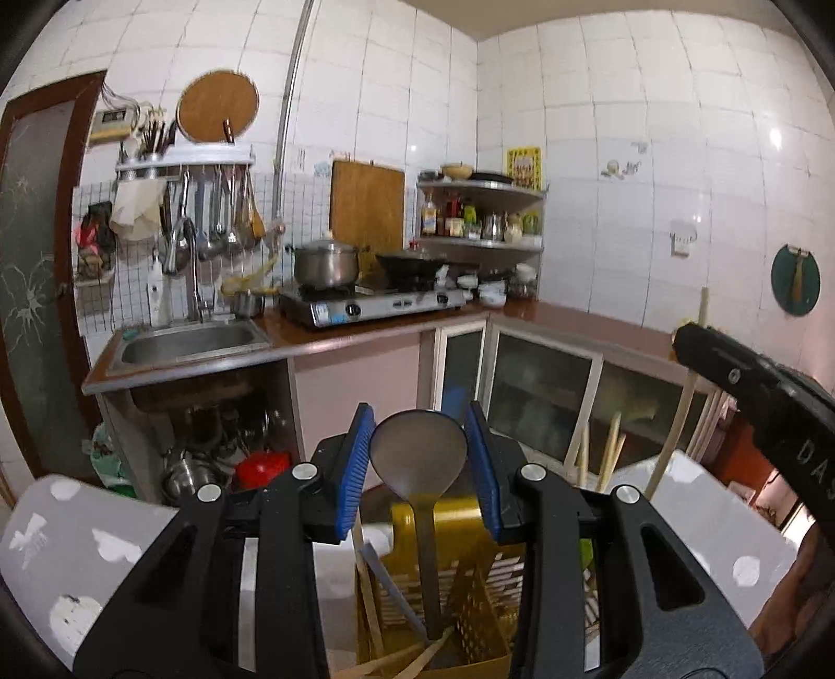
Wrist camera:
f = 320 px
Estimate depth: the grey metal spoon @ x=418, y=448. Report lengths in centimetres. Around 10.6 centimetres
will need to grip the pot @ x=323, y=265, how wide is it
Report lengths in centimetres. Around 17.0 centimetres
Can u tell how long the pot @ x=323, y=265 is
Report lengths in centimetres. Around 24.0 centimetres
